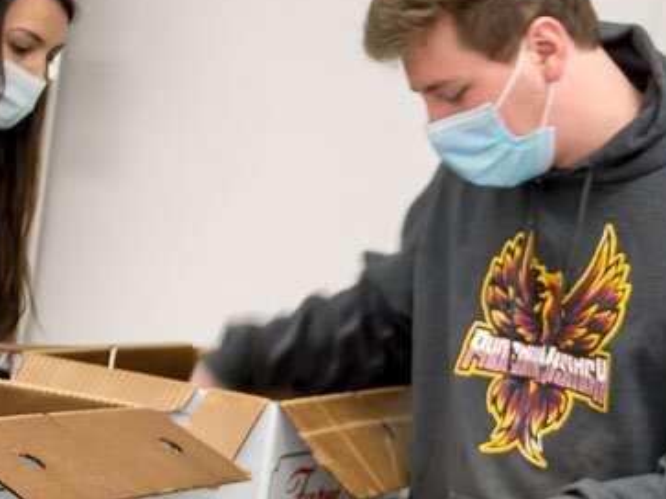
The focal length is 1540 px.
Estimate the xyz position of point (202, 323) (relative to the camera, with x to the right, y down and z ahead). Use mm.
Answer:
(-244, 139, 2887)

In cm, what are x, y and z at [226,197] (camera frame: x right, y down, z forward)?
(-20, -10, 288)

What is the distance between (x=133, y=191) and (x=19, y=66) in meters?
0.95

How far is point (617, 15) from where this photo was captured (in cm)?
265

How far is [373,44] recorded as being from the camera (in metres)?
1.50

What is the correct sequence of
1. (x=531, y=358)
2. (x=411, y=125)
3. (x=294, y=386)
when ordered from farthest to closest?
(x=411, y=125) > (x=294, y=386) > (x=531, y=358)

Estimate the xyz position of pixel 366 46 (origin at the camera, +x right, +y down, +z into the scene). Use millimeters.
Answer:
(33, -199, 1523)

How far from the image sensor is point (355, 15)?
9.23ft

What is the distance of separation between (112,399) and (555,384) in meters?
0.46

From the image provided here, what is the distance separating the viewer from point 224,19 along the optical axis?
9.47ft

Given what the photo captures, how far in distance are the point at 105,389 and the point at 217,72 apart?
4.52 ft

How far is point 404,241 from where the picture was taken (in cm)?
172

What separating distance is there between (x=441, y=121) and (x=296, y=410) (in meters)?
0.33

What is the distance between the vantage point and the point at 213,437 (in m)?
1.55

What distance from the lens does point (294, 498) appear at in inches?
63.6

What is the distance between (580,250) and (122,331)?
1.61m

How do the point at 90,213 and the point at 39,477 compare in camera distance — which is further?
the point at 90,213

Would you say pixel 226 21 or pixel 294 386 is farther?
pixel 226 21

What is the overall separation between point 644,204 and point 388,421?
18.4 inches

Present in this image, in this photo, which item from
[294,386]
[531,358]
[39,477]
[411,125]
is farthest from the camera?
[411,125]

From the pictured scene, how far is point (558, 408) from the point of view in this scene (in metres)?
1.43

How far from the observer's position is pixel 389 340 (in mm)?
1773

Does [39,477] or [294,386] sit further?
[294,386]
